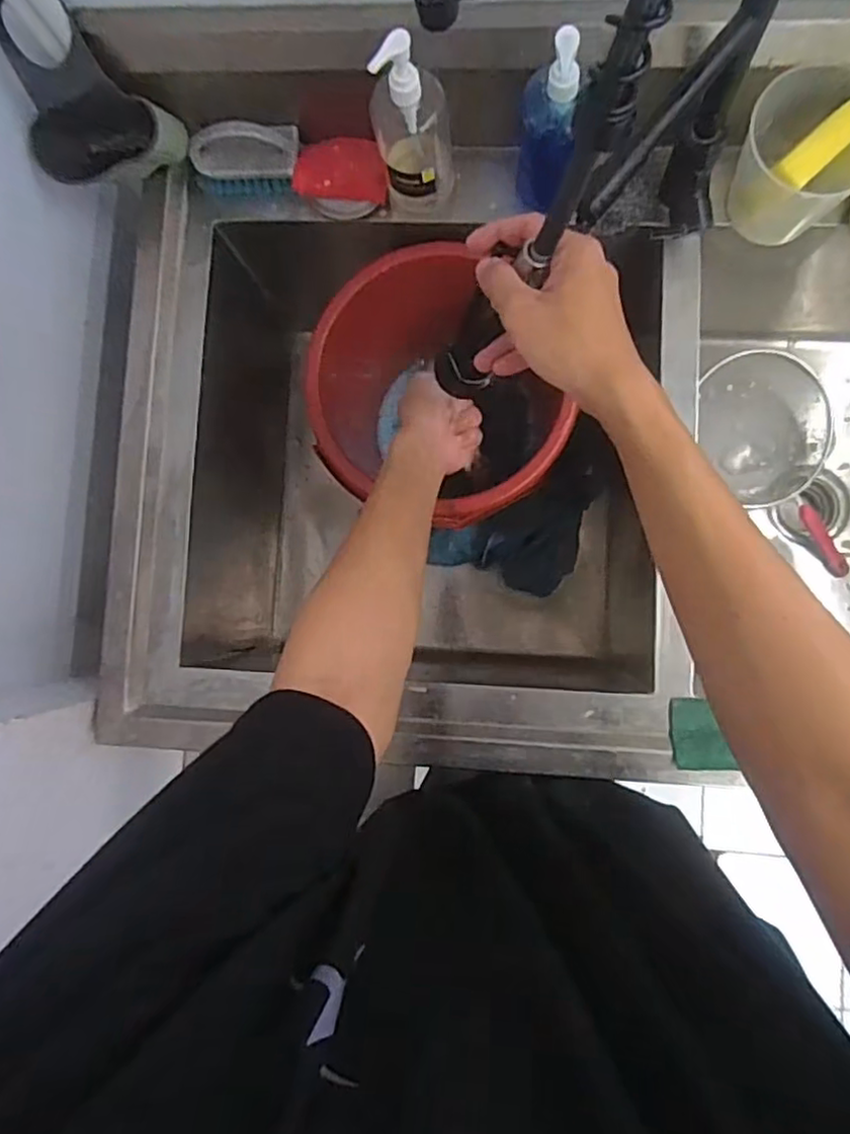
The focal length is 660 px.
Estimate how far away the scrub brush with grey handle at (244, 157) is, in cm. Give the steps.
Endpoints: (188, 155), (298, 155)
Actual size ≈ 11.8 cm
Size in pixels = 298 - 188 = 110 px
Depth = focal length · actual size / size in pixels = 660 · 11.8 / 110 = 70.8 cm
